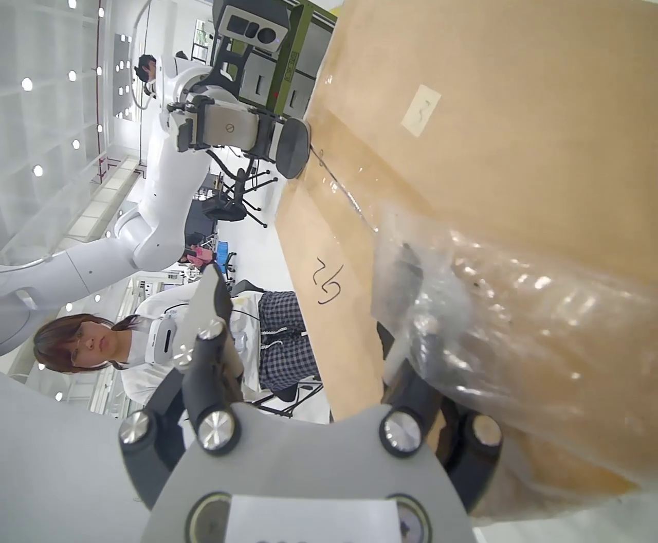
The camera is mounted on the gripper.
### Estimate how far from the lens the surface at (59, 290) is. Use millimeters. Return JSON.
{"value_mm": 393}

### How far off is the surface at (377, 482) from whoever took this picture, in millimeters? Return JSON.
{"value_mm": 49}

### Could you estimate how far the surface at (264, 303) is from the camera, in millimeters? Return JSON.
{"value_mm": 1007}

### Pick the nearer of the surface at (220, 323) and the surface at (272, 38). Return JSON.
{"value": "surface at (220, 323)"}

### Do you think the surface at (257, 263) or the surface at (298, 279) is closer to the camera? Return JSON.
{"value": "surface at (298, 279)"}

### Straight-line distance, the surface at (298, 279) to the surface at (220, 323), in millimeters? Return JSON.
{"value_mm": 154}

